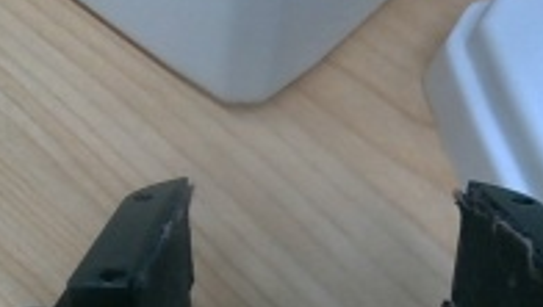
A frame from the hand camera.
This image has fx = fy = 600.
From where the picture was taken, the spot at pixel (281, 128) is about 0.165 metres away.
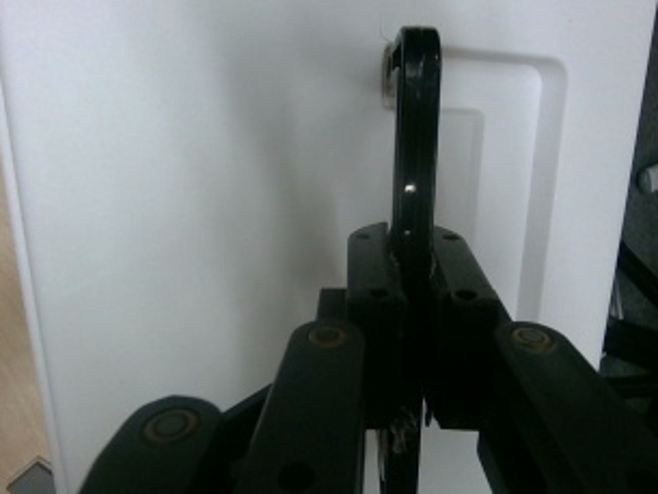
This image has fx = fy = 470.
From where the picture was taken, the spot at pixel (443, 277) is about 0.086 metres away.
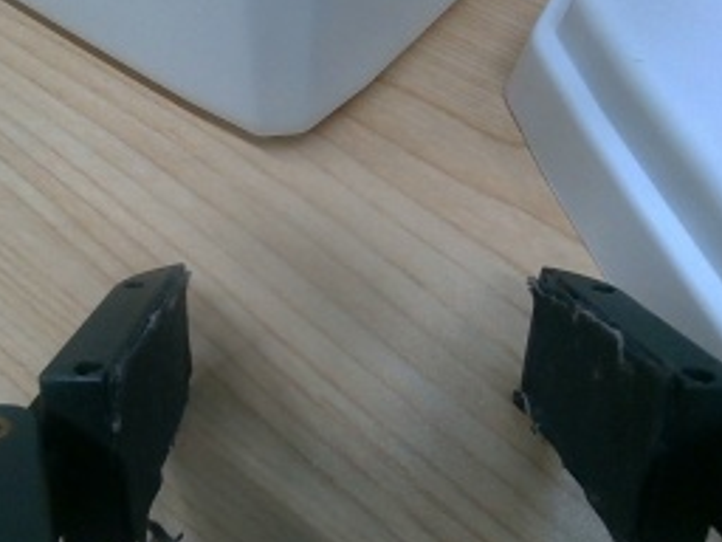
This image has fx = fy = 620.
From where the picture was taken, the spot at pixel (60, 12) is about 0.137 metres away.
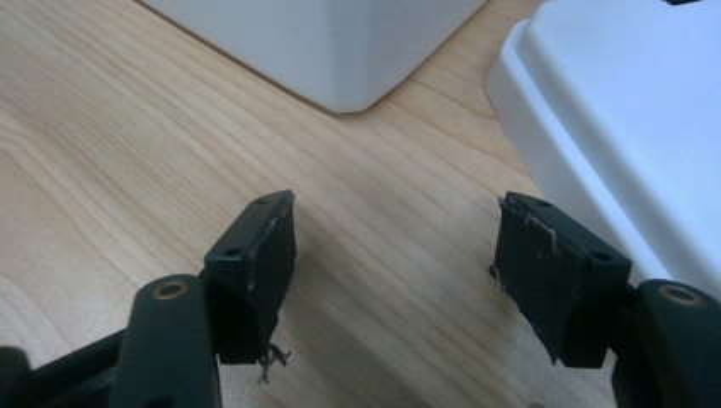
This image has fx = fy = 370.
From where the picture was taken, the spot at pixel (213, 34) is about 0.140 metres away.
